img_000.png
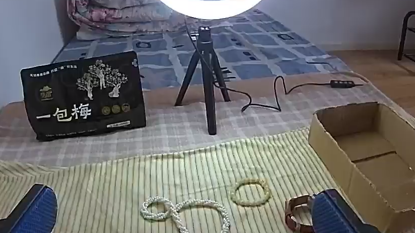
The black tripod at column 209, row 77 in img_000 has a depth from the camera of 600 millimeters.
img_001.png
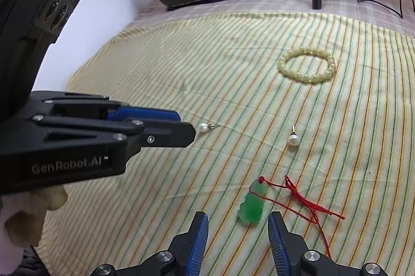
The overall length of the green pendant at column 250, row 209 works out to 32 millimeters.
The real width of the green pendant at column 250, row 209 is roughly 15 millimeters.
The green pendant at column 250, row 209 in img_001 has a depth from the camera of 140 millimeters.
